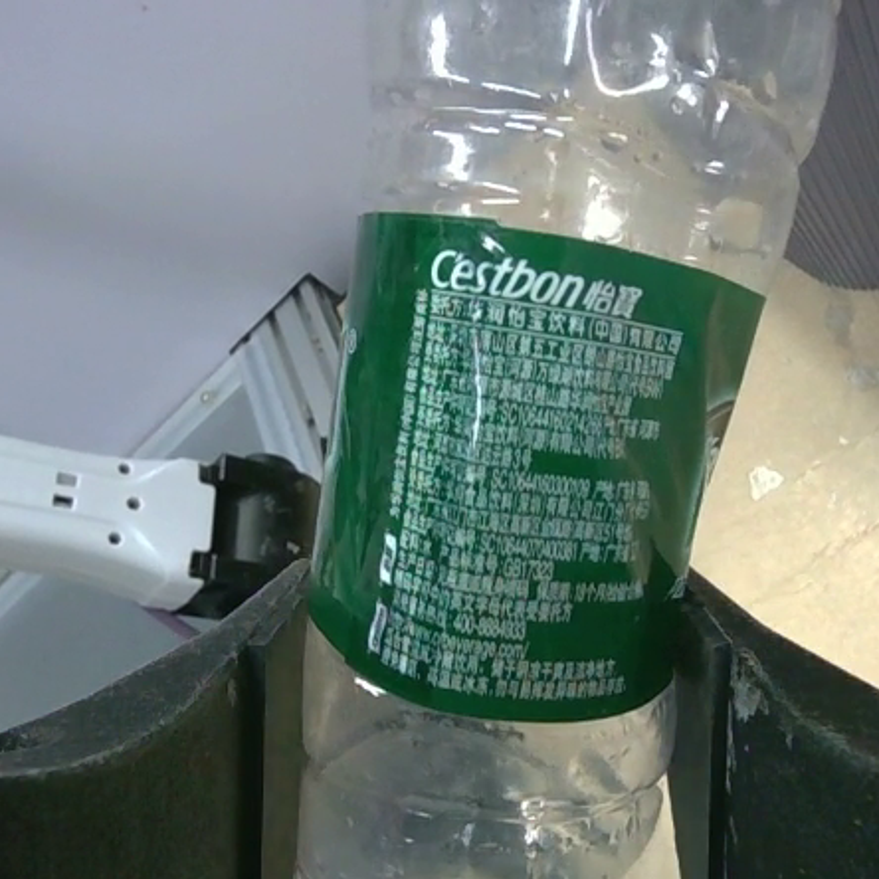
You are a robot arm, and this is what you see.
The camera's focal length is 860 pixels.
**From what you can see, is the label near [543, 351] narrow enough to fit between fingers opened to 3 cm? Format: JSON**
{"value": false}

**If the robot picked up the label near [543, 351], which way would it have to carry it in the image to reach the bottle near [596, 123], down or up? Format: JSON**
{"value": "up"}

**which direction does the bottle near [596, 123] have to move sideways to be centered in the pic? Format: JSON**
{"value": "left"}

